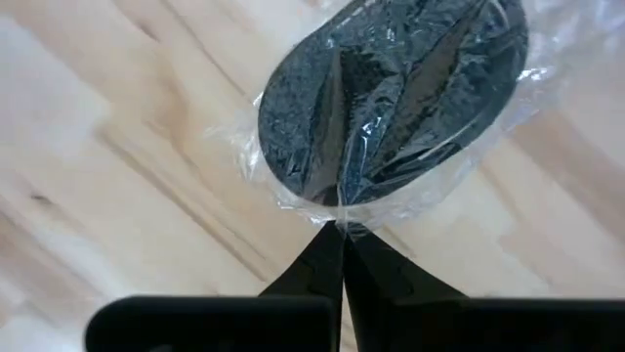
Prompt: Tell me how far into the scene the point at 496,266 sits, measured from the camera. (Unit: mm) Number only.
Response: 171

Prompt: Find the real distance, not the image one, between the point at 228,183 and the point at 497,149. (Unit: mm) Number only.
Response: 144

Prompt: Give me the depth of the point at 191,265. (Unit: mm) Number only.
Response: 185

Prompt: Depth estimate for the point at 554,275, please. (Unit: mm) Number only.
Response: 170

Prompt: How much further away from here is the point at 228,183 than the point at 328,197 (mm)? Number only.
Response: 65

